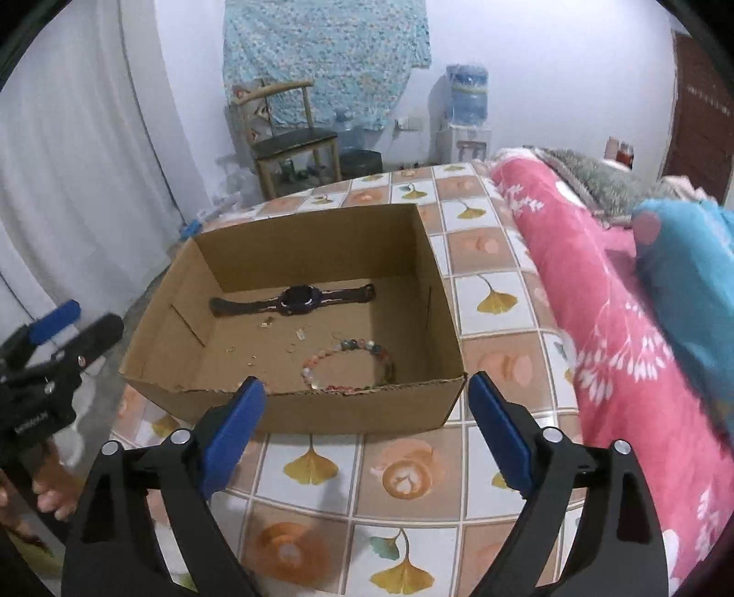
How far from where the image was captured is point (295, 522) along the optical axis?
0.193 meters

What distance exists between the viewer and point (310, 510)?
0.201 meters

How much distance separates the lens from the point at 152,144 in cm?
111.0

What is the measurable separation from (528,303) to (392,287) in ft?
0.582

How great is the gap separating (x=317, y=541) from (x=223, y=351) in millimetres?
250

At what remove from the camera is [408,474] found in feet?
0.713

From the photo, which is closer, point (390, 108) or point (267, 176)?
point (267, 176)

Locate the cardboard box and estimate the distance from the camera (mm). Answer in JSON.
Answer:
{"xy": [152, 340], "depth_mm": 234}

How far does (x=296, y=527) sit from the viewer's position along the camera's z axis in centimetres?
18.9

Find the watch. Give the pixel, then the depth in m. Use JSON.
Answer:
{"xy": [294, 301], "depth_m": 0.351}

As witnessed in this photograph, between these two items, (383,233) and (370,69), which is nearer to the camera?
(383,233)

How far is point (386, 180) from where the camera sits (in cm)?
58.8

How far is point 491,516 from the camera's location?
0.573 ft

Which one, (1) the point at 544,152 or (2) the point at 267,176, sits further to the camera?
(2) the point at 267,176

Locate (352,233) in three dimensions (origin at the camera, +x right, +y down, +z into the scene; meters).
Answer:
(-0.013, -0.085, 0.333)

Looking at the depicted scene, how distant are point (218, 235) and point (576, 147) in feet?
7.582

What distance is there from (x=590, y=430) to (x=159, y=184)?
1.963 m

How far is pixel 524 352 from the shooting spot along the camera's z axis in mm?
265

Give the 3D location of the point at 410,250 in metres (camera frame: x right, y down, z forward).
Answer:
(0.060, -0.068, 0.348)
